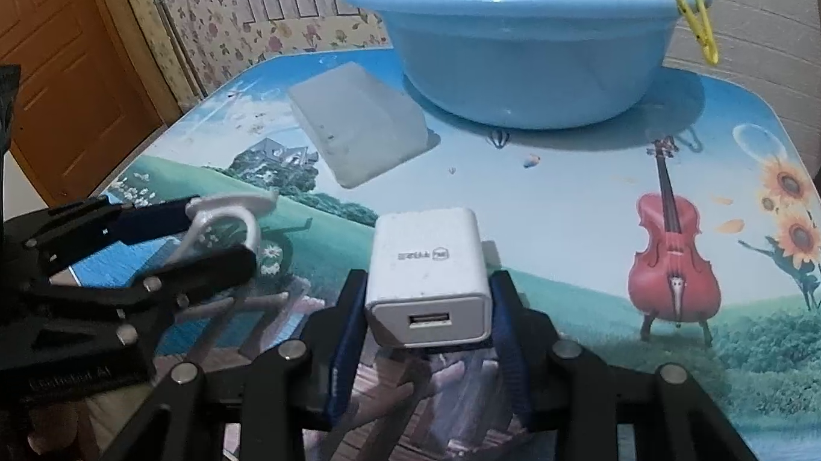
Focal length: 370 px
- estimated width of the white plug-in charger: 36 mm
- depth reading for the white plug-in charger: 104 mm
